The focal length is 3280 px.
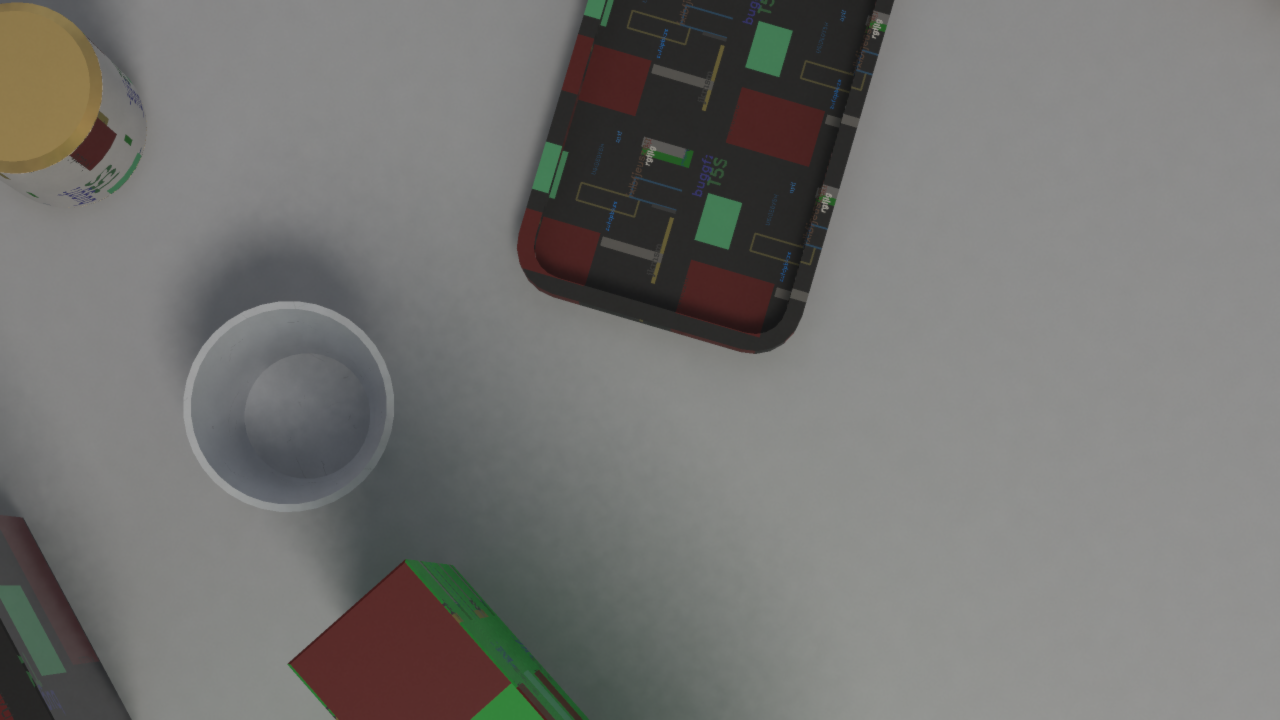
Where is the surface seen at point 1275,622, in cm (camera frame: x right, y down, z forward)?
(26.3, 10.9, 135.9)

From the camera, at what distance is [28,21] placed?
49.34 inches

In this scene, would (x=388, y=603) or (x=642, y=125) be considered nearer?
(x=388, y=603)

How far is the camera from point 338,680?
108.2 centimetres

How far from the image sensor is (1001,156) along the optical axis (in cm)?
137.2

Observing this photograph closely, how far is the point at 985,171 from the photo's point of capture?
1.372 m

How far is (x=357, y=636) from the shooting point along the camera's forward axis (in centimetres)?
108.3

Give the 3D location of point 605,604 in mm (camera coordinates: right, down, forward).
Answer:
(-14, 101, 1359)

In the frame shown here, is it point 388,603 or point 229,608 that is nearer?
point 388,603

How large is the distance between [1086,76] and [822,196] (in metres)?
0.125

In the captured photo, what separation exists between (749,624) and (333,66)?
0.954 feet

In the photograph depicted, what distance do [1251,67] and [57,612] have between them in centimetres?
54.2

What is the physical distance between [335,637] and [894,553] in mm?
346

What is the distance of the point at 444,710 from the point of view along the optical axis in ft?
3.546

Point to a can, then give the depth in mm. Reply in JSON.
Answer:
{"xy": [63, 111], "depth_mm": 1251}

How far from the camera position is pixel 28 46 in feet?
4.109

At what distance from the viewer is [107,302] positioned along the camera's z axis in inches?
53.86
